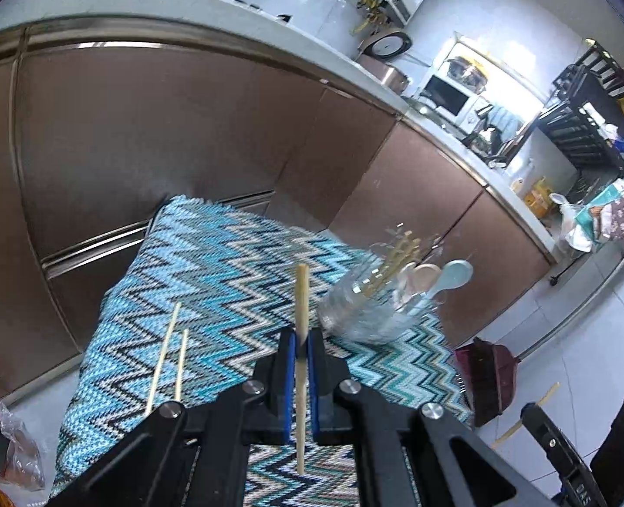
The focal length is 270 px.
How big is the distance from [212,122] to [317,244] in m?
0.294

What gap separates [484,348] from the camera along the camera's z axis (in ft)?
2.513

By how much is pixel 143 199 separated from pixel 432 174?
3.329ft

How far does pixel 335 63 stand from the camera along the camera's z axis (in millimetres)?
454

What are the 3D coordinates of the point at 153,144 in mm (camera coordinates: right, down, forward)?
(-226, -160, 314)

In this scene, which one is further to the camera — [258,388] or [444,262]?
[444,262]

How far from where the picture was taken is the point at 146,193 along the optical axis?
1.205 ft

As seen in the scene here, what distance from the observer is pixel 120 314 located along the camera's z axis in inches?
9.70

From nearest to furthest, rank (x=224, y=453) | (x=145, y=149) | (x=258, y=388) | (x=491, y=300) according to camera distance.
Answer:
1. (x=224, y=453)
2. (x=258, y=388)
3. (x=145, y=149)
4. (x=491, y=300)

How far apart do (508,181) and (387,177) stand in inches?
32.46

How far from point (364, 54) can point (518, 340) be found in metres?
1.581

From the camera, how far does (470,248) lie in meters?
0.988

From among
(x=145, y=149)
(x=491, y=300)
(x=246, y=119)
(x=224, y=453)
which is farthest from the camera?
(x=491, y=300)

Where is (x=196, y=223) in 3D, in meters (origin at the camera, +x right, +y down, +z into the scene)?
(-0.189, -0.050, 0.409)

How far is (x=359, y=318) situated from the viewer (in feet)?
1.140

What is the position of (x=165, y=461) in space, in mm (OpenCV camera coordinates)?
(-35, 50, 42)

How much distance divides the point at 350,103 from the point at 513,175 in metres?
1.185

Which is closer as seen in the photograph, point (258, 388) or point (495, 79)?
point (258, 388)

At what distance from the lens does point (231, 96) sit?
0.360 m

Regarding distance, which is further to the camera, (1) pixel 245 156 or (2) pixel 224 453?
(1) pixel 245 156

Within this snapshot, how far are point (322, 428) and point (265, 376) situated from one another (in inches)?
1.21

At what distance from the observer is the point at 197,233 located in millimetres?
396

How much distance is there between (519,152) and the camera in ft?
3.664
